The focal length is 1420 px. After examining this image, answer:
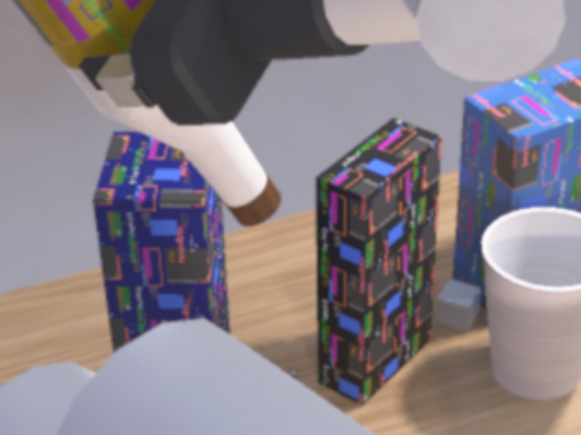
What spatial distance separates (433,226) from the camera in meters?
0.997

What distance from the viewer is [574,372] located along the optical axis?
1004mm

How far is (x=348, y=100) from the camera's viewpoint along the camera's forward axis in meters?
2.695

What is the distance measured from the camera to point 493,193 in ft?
3.380

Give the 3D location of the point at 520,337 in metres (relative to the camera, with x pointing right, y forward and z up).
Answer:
(0.157, 0.975, -0.082)

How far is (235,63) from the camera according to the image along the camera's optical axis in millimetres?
667

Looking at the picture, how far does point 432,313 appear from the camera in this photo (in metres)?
1.049

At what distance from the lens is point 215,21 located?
2.149 ft

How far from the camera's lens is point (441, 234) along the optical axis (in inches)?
46.12

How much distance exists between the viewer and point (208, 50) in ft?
2.138
